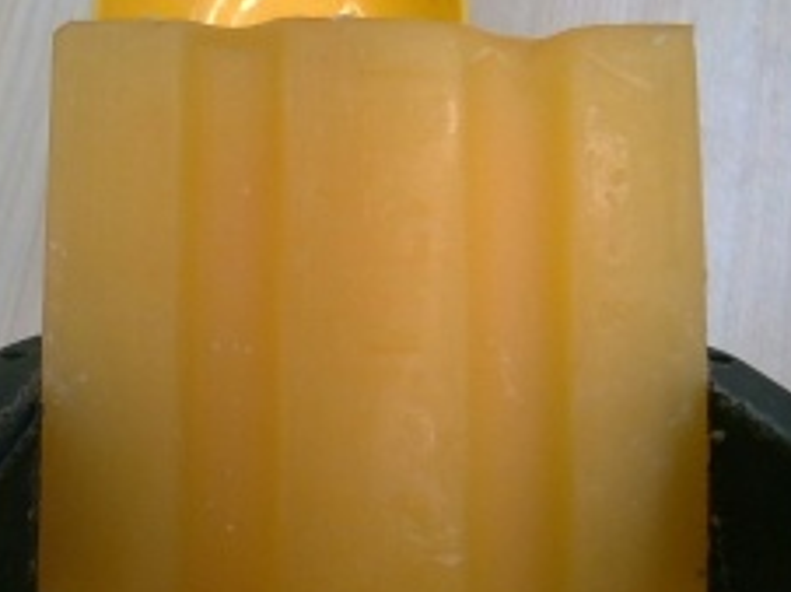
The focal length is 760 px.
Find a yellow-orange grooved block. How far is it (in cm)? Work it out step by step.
Location: (372, 509)
Edges: (43, 385), (705, 385)
Size in pixels = 705 − 43 = 662 px
Physical size ≈ 6.7 cm
Distance = focal length × physical size ÷ size in pixels = 760 × 6.7 ÷ 662 = 7.7 cm
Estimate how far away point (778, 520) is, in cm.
7.0
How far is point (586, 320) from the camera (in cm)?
7.6
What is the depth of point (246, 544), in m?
0.075
